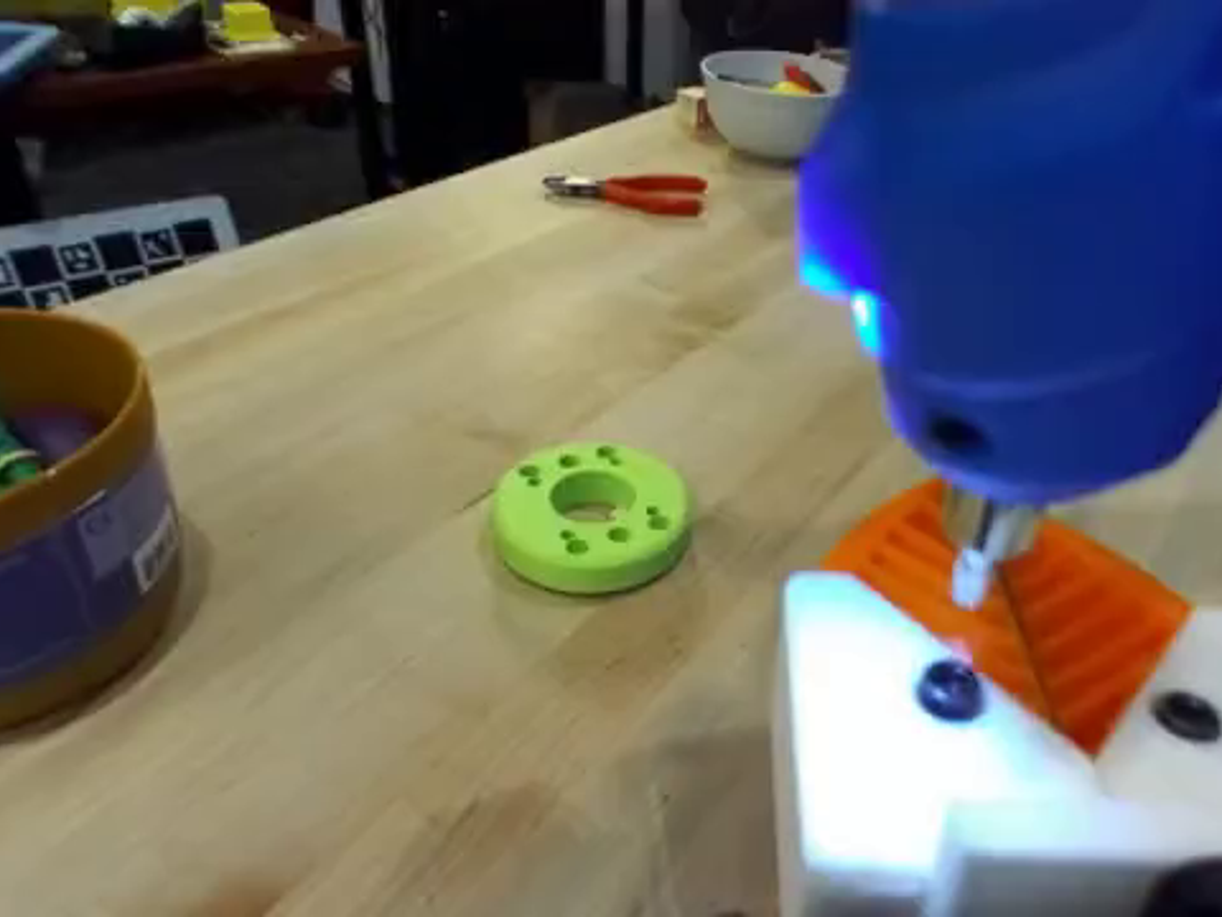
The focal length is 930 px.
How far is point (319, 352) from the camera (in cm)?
53.7
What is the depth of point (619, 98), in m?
2.336
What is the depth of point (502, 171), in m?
0.794
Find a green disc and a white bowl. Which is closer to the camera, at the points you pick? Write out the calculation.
Green disc: pixel (591, 508), depth ≈ 43.6 cm
White bowl: pixel (767, 123), depth ≈ 83.5 cm
Comparison: 43.6 < 83.5
Closer: green disc
